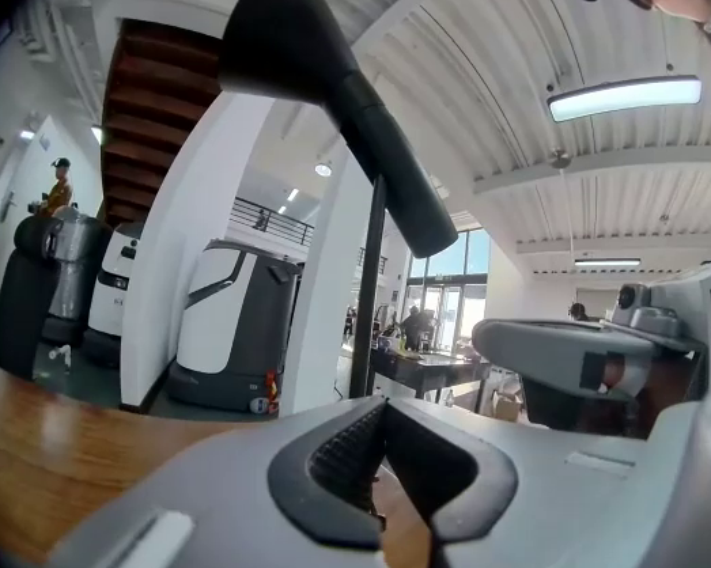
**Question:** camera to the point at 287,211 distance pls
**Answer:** 6.73 m

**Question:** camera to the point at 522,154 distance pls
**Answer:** 1.48 m

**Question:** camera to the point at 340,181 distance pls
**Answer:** 1.08 m

